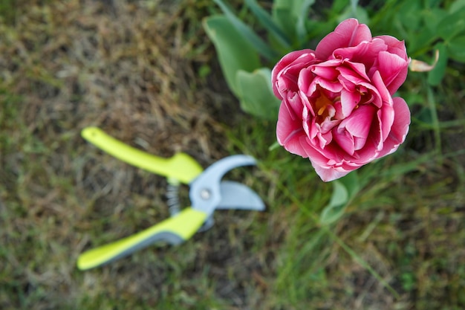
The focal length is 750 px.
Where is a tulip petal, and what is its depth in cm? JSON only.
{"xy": [397, 127], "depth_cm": 46.7}
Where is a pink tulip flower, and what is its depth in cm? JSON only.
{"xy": [343, 100], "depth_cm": 47.1}
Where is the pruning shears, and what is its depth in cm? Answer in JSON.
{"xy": [175, 175], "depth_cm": 71.7}
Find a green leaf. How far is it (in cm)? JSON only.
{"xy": [231, 49], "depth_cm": 65.1}
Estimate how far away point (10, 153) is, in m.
0.76
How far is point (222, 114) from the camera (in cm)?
74.5
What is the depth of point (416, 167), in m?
0.74
